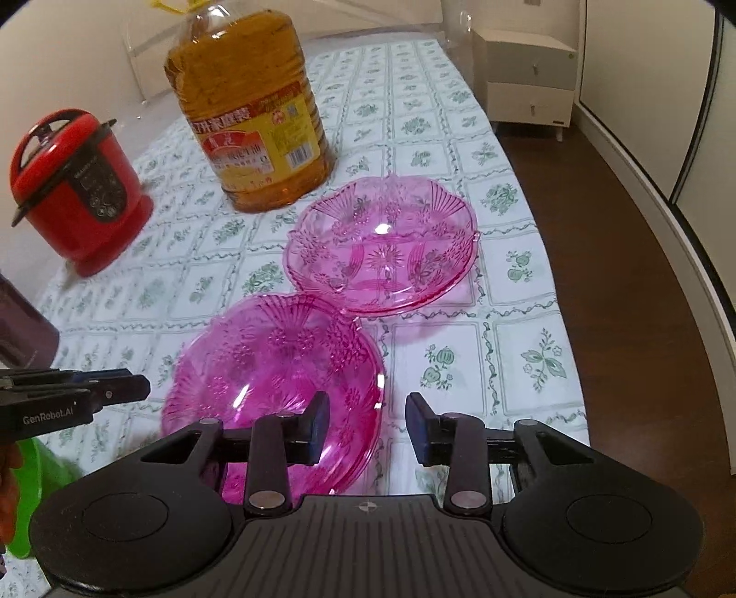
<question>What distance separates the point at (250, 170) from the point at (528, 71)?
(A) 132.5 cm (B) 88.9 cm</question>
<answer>(A)</answer>
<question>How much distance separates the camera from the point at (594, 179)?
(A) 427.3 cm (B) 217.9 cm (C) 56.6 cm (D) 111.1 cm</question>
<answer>(D)</answer>
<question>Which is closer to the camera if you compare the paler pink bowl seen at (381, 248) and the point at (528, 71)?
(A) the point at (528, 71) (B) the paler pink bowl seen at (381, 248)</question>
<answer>(B)</answer>
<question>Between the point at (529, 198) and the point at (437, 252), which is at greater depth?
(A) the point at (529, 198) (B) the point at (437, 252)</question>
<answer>(A)</answer>
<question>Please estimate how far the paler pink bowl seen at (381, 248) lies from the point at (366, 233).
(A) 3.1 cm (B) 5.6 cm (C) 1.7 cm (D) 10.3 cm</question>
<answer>(A)</answer>
